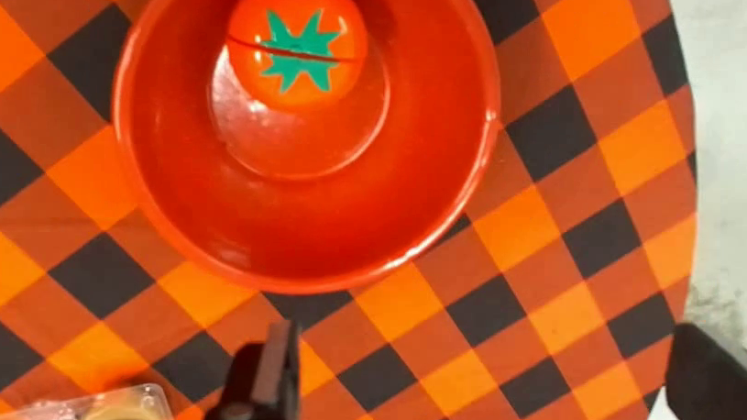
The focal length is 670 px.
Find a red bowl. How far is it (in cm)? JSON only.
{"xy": [299, 235], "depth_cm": 33.4}
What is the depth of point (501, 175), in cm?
36.1
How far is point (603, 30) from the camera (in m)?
0.328
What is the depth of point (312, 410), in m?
0.430
